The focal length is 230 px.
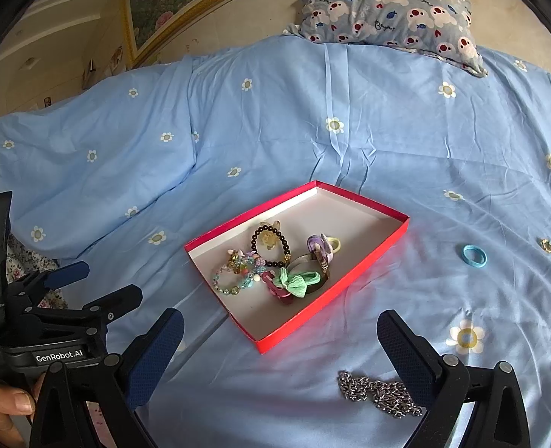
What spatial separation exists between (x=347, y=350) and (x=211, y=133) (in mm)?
808

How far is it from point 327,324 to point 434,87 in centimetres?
59.6

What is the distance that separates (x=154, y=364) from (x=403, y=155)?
1.874 ft

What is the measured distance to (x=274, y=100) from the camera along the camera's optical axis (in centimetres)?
61.4

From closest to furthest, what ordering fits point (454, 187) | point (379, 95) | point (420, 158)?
point (454, 187) < point (420, 158) < point (379, 95)

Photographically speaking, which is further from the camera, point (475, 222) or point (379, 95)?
point (379, 95)

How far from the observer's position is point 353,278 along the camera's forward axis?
26.4 cm

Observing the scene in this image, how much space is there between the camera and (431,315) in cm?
19.3

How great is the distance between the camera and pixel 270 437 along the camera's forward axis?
12.6 centimetres

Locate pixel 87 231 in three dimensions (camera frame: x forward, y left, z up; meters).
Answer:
(0.530, 0.567, -0.009)

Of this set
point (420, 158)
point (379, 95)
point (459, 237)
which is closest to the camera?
point (459, 237)

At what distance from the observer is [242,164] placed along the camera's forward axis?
69.9 centimetres

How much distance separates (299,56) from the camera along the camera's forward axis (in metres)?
0.540

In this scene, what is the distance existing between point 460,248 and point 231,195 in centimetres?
50.2

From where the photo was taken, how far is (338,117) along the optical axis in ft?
1.752

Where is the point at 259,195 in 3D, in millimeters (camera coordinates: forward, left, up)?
(548, 39, 67)

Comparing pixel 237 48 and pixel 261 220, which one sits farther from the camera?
pixel 237 48

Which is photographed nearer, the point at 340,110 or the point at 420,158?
the point at 420,158

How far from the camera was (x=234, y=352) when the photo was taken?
0.689 feet

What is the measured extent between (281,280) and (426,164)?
431 millimetres

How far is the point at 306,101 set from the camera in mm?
559

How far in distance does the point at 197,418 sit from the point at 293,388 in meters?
0.094

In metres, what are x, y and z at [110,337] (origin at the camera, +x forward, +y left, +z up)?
(0.275, 0.272, -0.177)
